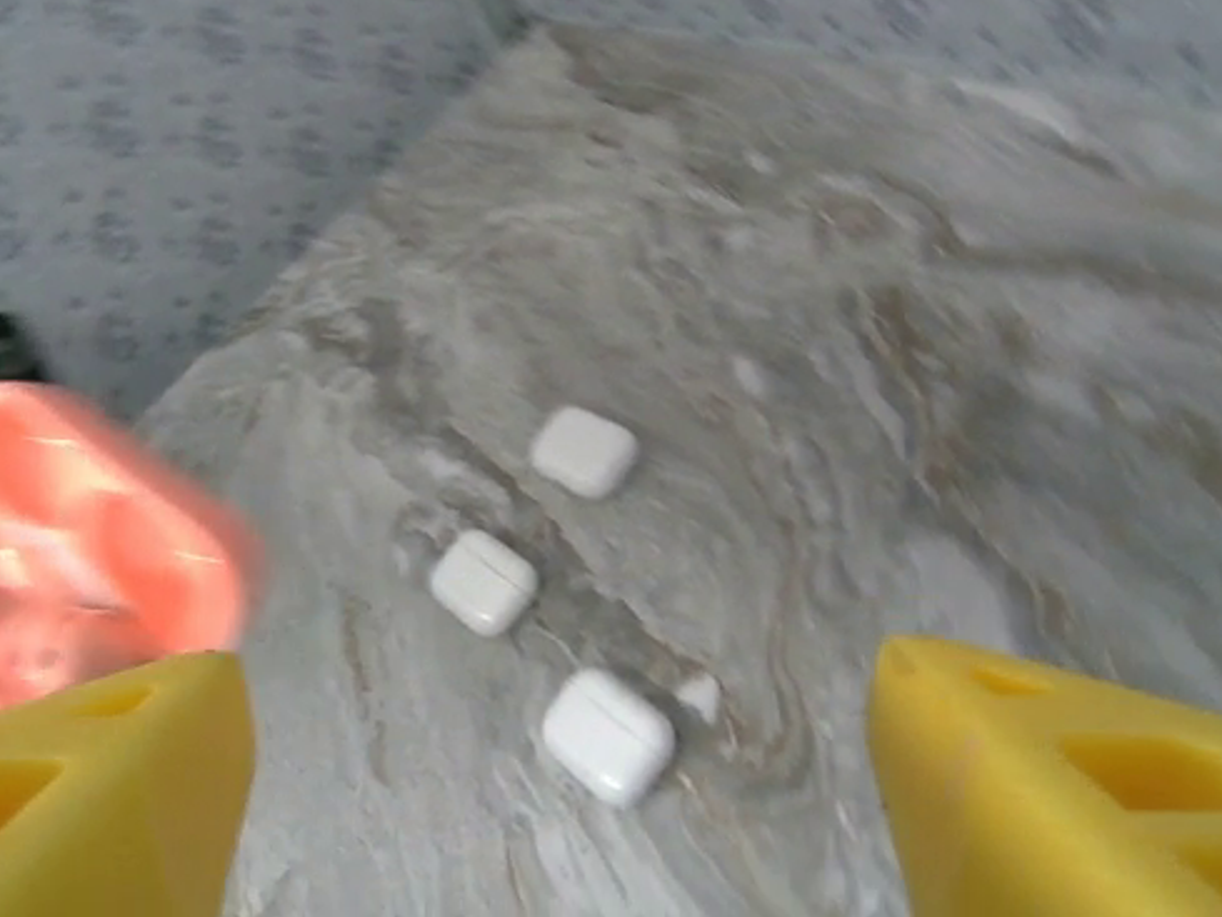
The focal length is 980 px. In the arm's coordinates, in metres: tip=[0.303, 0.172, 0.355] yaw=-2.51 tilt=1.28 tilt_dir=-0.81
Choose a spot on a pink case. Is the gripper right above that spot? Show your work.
Pink case: pixel (81, 563)
Where the gripper would land: below the image
Gap right in the image ≈ -0.077 m
Gap up in the image ≈ 0.035 m
Image right, in the arm's axes = (cos(yaw), sin(yaw)) = (cos(-2.51), sin(-2.51)) = (-0.807, -0.590)
Image up, in the arm's axes = (-sin(yaw), cos(yaw)) = (0.590, -0.807)
Move = gap right × image right + gap up × image up = -0.077 × (-0.807, -0.590) + 0.035 × (0.590, -0.807) = (0.083, 0.017) m
Target = tip + move = (0.303, 0.172) + (0.083, 0.017) = (0.386, 0.189) m
Distance to move = √(0.083² + 0.017²) = 0.085 m
Lined up (within 0.02 m)? 0.085 ≥ 0.02, so no
